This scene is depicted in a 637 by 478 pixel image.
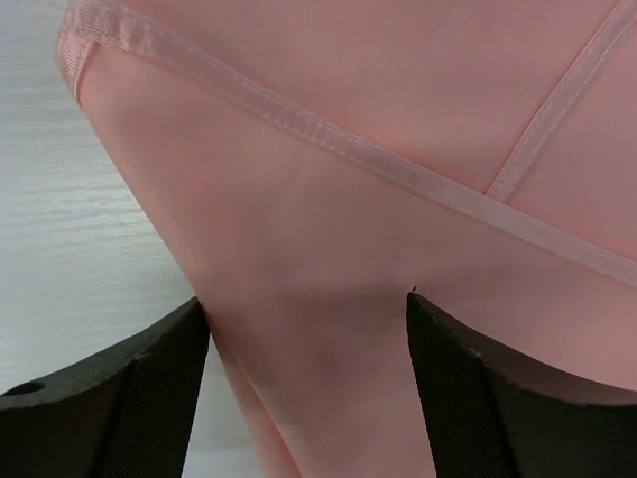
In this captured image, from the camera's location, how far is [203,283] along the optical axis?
13.3 centimetres

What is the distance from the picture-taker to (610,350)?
0.159 m

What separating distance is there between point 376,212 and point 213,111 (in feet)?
0.181

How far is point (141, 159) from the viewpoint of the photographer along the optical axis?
12.1 cm

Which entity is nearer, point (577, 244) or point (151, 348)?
point (151, 348)

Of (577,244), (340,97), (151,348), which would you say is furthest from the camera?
(577,244)

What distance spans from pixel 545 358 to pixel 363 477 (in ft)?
0.263

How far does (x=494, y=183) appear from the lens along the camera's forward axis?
0.134m

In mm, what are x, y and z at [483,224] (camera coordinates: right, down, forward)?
(52, -4, 138)

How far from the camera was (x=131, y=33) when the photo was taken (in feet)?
0.365

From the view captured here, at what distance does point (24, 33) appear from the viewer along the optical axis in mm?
119

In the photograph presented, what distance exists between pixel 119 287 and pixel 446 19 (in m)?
0.130

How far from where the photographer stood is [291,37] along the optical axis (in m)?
0.117

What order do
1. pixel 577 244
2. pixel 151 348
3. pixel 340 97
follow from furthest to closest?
pixel 577 244 > pixel 340 97 > pixel 151 348

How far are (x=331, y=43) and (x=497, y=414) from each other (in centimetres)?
9.7

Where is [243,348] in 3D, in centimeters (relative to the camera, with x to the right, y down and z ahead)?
(-2.4, 3.5, 14.1)

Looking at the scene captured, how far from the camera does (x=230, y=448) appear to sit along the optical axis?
171mm

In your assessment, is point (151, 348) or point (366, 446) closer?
point (151, 348)

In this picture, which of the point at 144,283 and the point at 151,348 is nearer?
the point at 151,348

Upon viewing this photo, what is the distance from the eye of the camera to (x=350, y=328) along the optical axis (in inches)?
5.67

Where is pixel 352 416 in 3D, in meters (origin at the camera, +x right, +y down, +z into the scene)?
(0.012, 0.063, 0.155)

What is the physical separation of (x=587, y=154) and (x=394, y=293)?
0.073 metres

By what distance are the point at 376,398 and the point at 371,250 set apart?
56mm
